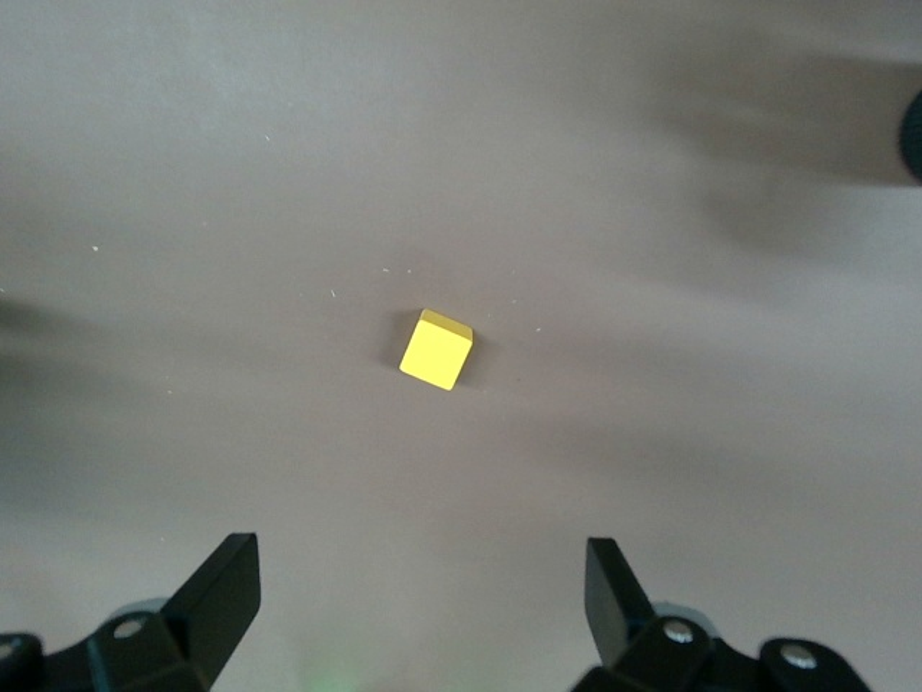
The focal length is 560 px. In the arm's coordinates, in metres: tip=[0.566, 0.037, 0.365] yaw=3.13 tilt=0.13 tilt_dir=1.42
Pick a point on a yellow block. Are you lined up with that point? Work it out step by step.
Yellow block: at (440, 342)
Where the gripper would land: (455, 316)
Offset right in the image ≈ -0.013 m
Offset up in the image ≈ -0.013 m
Image right, in the arm's axes = (cos(yaw), sin(yaw)) = (cos(3.13), sin(3.13)) = (-1.000, 0.012)
Image up, in the arm's axes = (-sin(yaw), cos(yaw)) = (-0.012, -1.000)
Move = offset right × image right + offset up × image up = -0.013 × (-1.000, 0.012) + (-0.013) × (-0.012, -1.000) = (0.013, 0.013) m
Target = tip + move = (0.566, 0.037) + (0.013, 0.013) = (0.579, 0.050) m
Distance to move = √(0.013² + 0.013²) = 0.018 m
Lined up (within 0.02 m)? 0.018 < 0.02, so yes
